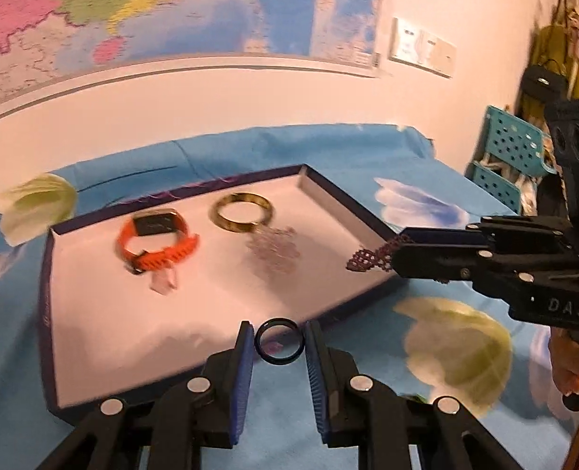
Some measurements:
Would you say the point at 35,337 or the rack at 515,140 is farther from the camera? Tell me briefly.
The rack at 515,140 sits farther back.

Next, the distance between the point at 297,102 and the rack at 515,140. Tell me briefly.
approx 31.4 inches

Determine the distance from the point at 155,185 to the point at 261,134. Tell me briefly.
~6.5 inches

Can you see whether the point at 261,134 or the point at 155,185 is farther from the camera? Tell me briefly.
I'd go with the point at 261,134.

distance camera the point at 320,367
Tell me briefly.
Approximately 3.4 inches.

